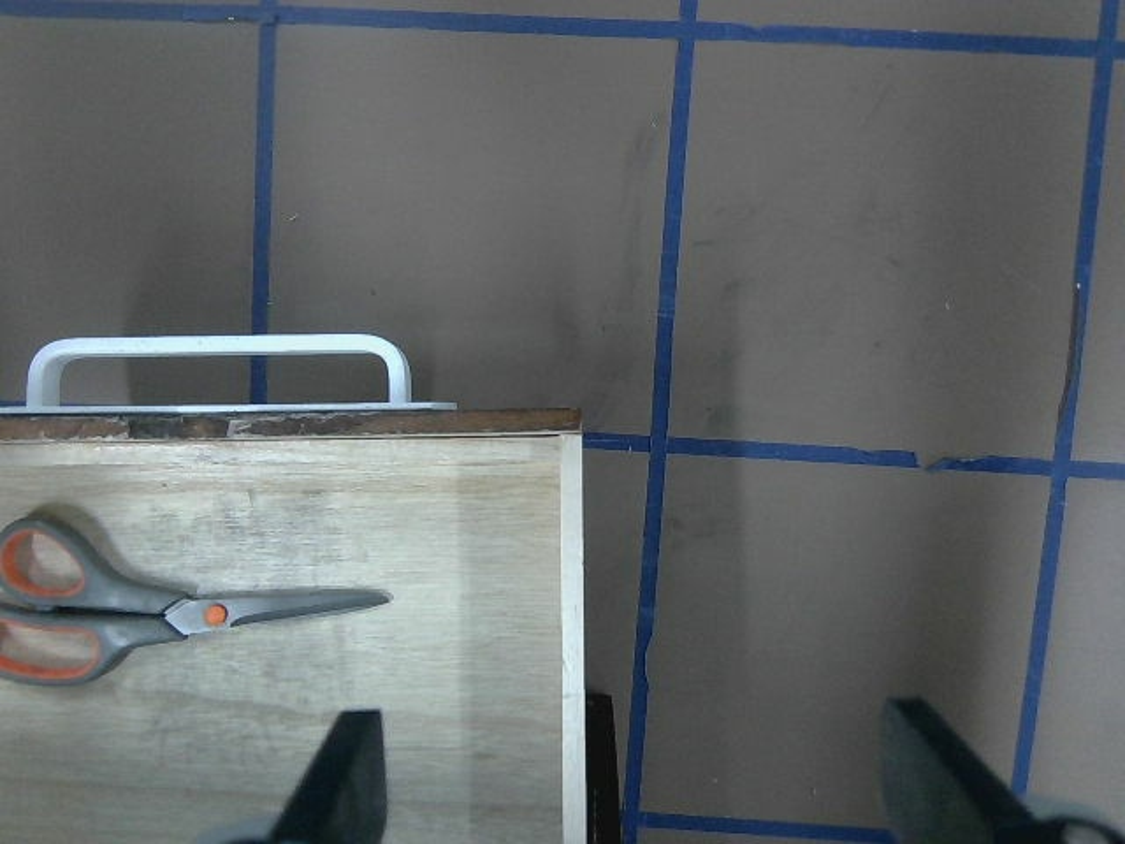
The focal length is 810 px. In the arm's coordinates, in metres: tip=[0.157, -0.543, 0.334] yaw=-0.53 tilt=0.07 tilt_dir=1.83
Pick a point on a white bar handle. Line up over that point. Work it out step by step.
White bar handle: pixel (44, 373)
Where the gripper would land: (614, 492)
Error right in the picture ≈ -0.254 m
Error up in the picture ≈ 0.075 m
Picture right, in the arm's axes = (cos(yaw), sin(yaw)) = (cos(-0.53), sin(-0.53)) = (0.863, -0.506)
Picture up, in the arm's axes = (-sin(yaw), cos(yaw)) = (0.506, 0.863)
Move = error right · picture right + error up · picture up = -0.254 · (0.863, -0.506) + 0.075 · (0.506, 0.863) = (-0.181, 0.193) m
Target = tip + move = (0.157, -0.543) + (-0.181, 0.193) = (-0.024, -0.350) m
Length of the move = √((-0.181)² + 0.193²) = 0.265 m
Already lined up (within 0.02 m)? 0.265 ≥ 0.02, so no
